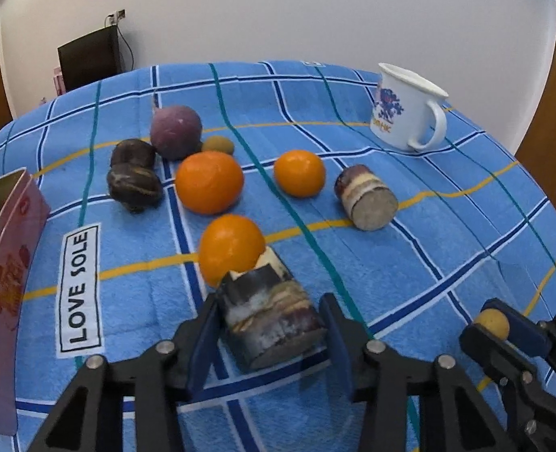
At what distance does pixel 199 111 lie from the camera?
0.844 feet

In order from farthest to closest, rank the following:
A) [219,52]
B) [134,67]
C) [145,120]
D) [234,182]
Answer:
[134,67]
[219,52]
[145,120]
[234,182]

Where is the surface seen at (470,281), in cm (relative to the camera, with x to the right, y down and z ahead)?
(15.1, 4.1, 14.6)

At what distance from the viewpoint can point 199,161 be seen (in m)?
0.15

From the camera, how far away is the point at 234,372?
0.326 ft

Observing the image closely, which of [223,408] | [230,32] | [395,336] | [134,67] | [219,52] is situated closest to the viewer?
[223,408]

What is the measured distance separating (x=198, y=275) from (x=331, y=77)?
33.6cm

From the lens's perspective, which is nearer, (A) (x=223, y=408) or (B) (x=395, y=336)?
(A) (x=223, y=408)

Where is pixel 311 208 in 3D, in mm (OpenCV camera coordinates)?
(25, -13, 181)

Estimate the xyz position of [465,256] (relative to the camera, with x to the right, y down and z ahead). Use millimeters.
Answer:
(154, 23, 159)

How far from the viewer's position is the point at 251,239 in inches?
4.45

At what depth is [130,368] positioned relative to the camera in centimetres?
6.3

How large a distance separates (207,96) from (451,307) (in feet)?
1.05

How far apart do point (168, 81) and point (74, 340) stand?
29.2 centimetres

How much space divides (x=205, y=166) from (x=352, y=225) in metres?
0.11

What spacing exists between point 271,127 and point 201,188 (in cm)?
15.0

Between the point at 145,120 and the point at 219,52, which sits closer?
the point at 145,120

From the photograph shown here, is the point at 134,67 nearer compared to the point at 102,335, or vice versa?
the point at 102,335

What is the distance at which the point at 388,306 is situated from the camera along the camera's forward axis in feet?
0.43

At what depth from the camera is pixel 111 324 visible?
102 mm

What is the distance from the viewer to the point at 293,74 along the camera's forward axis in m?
0.30

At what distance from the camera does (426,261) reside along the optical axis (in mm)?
157

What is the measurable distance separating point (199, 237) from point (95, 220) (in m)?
0.09
